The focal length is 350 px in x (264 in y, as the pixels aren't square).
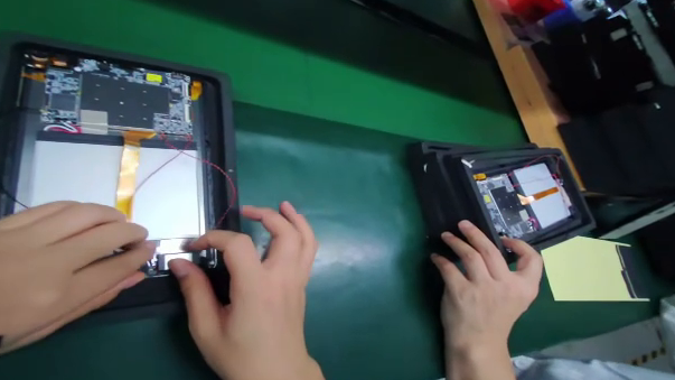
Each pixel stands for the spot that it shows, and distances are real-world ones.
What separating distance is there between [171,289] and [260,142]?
176mm

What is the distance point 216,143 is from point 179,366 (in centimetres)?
21.2

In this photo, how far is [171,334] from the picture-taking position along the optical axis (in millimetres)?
234

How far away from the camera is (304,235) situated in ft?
0.796

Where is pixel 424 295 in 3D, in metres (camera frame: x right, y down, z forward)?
(0.091, 0.147, 0.381)

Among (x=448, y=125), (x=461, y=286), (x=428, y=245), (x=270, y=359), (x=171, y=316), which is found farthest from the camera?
(x=448, y=125)

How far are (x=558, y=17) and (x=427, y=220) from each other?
35.88 inches

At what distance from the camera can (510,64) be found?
690 mm

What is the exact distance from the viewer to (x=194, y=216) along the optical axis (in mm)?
249

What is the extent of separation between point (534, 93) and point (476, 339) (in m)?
0.567

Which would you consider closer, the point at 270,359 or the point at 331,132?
the point at 270,359

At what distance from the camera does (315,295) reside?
1.011 ft

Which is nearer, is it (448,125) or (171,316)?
(171,316)

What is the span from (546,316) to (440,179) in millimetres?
293

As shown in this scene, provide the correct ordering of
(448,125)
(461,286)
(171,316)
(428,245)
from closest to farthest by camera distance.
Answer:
(171,316) < (461,286) < (428,245) < (448,125)

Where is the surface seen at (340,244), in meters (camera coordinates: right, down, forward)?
(0.002, 0.069, 0.341)

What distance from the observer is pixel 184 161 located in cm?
25.1

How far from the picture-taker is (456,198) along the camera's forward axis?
0.391 metres

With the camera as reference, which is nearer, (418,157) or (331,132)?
(331,132)

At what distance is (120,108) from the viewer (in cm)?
23.7

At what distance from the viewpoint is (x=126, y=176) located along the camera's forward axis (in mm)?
222

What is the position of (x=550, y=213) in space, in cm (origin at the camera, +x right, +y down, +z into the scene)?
(27.1, 3.9, 46.5)

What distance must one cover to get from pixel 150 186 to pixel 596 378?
69.4cm
